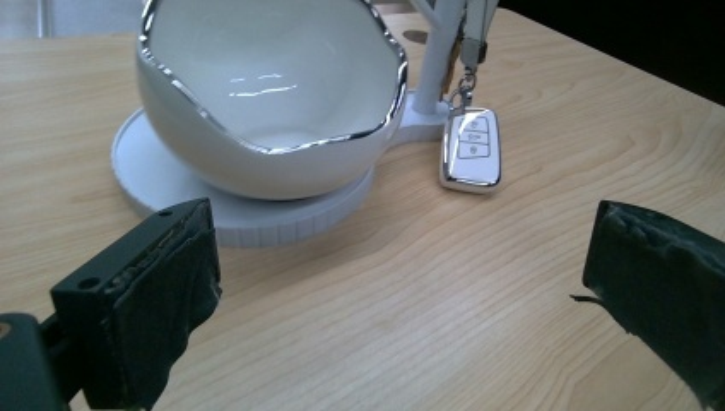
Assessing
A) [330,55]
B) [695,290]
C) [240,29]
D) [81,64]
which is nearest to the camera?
[695,290]

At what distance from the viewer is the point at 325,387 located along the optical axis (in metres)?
0.15

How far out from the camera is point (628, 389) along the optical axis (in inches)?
6.72

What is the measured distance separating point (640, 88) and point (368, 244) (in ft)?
1.46

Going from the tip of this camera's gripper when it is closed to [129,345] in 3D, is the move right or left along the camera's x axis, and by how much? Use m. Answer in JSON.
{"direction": "left", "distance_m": 0.047}

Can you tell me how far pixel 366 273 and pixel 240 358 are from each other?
0.07 m

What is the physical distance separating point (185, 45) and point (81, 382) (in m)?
0.17

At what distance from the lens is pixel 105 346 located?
0.06 m

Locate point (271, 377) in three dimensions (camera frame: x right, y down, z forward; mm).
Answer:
(-38, 72, 155)

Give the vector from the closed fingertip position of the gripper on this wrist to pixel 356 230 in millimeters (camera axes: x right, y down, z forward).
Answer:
(-13, 7, 108)

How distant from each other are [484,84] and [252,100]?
0.874 ft

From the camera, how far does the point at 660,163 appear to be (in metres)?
0.32

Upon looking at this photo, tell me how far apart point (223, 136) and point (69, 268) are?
108 millimetres

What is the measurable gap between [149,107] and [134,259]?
0.408 ft

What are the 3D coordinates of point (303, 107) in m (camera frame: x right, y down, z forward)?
(-0.040, -0.067, 0.250)

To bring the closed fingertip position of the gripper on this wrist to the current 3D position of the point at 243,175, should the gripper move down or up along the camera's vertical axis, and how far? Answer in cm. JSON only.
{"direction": "up", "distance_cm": 2.1}

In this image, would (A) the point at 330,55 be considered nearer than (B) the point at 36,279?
No

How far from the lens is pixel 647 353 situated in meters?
0.18

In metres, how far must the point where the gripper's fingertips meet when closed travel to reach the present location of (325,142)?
0.06

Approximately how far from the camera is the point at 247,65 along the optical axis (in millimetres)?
223

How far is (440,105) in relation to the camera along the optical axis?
0.32 meters

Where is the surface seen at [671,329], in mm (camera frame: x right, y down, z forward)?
(57, 23, 68)

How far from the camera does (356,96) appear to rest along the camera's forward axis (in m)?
0.24

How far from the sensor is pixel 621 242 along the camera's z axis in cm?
7.7

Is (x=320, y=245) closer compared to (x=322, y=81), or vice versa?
(x=320, y=245)

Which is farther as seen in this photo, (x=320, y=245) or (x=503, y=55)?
(x=503, y=55)

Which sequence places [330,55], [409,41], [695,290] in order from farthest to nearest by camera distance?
[409,41] → [330,55] → [695,290]
